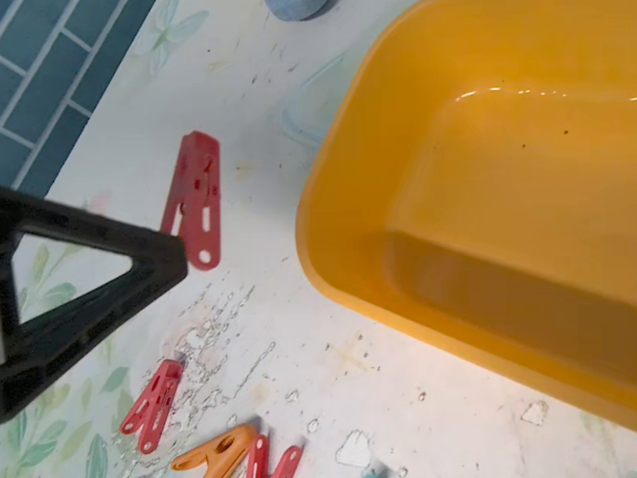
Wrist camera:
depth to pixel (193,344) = 38.4 cm
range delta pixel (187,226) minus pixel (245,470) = -12.4 cm
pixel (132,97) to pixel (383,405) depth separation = 31.5 cm
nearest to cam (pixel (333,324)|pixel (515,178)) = Pixel (515,178)
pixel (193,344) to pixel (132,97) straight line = 31.0 cm
